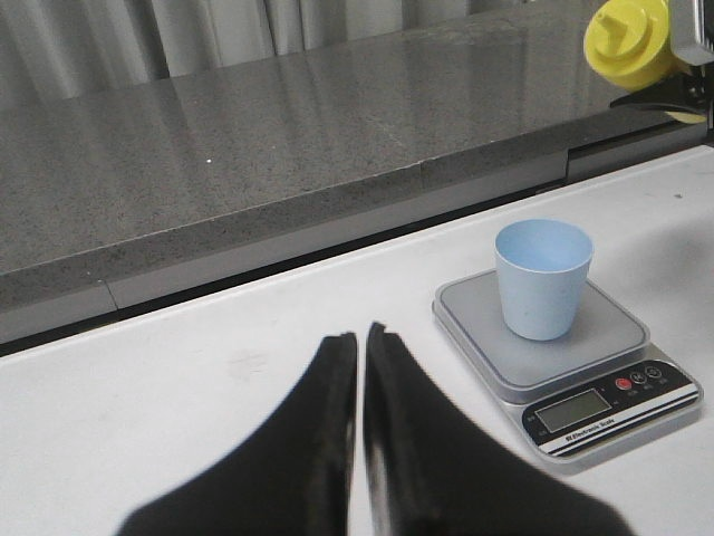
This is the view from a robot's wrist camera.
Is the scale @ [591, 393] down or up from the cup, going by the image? down
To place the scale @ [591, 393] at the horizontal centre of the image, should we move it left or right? left
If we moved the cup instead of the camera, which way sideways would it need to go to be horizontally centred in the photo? left
